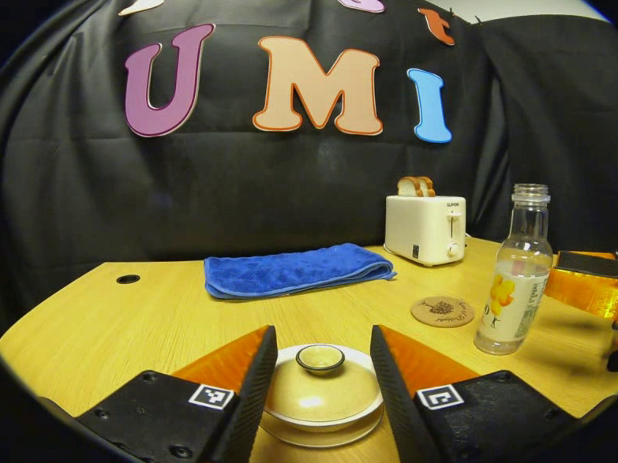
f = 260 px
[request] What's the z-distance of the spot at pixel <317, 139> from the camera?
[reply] 22.4 inches.
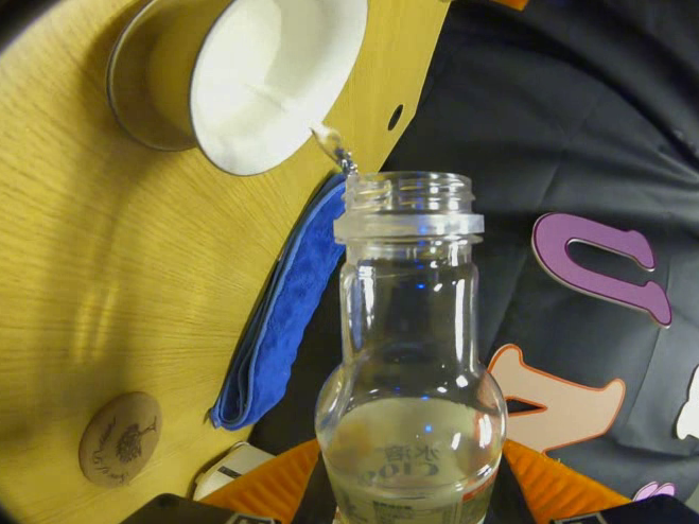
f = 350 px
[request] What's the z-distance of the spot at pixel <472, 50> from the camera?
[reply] 22.5 inches.
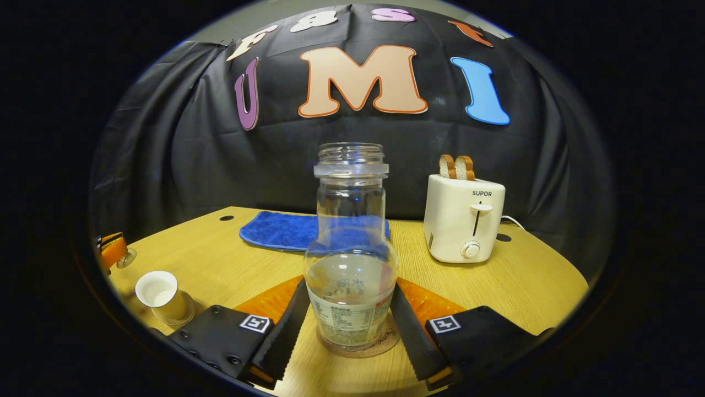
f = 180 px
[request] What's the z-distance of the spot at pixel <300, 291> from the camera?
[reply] 4.3 inches.
